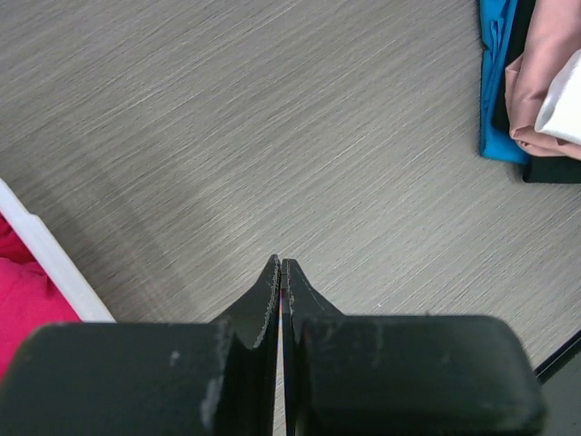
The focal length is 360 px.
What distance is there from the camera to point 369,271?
0.38m

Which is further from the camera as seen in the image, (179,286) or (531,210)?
(531,210)

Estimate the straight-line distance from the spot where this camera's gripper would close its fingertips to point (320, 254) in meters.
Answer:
0.23

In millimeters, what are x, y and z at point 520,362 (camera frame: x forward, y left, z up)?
(32, -21, -13)

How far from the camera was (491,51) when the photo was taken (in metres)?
0.40

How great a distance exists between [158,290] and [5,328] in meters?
0.13

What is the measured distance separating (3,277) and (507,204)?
1.582 feet

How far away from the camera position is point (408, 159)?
39.3 centimetres

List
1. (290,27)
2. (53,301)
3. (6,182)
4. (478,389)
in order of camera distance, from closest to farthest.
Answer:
1. (478,389)
2. (53,301)
3. (6,182)
4. (290,27)

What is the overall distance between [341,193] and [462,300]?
0.601 feet

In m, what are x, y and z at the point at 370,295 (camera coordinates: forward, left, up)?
(0.382, -0.085, -0.081)

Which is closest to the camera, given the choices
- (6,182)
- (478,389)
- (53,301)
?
(478,389)

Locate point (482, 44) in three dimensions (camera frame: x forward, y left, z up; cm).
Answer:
(41.1, -22.3, 20.5)

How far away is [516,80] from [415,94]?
0.334 ft

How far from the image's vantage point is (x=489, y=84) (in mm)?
401

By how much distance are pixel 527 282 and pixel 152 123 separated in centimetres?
45.0

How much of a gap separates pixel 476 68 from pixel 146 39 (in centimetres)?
36.4

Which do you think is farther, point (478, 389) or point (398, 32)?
point (398, 32)

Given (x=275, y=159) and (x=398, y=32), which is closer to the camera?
(x=275, y=159)

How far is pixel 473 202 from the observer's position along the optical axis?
404 mm

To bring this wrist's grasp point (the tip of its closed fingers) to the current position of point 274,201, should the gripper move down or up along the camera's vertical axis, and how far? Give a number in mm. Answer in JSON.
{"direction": "up", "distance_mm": 38}

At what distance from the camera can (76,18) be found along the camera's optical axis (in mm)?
346

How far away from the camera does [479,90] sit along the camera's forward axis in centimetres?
40.9

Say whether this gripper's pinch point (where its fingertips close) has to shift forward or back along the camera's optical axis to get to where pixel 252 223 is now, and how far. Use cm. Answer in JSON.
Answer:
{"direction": "forward", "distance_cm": 21.7}

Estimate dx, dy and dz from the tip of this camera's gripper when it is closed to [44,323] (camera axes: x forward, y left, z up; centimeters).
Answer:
(9.3, 16.6, -5.3)

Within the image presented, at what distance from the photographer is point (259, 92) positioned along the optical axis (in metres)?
0.37

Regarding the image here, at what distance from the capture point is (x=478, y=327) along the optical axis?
0.03 metres
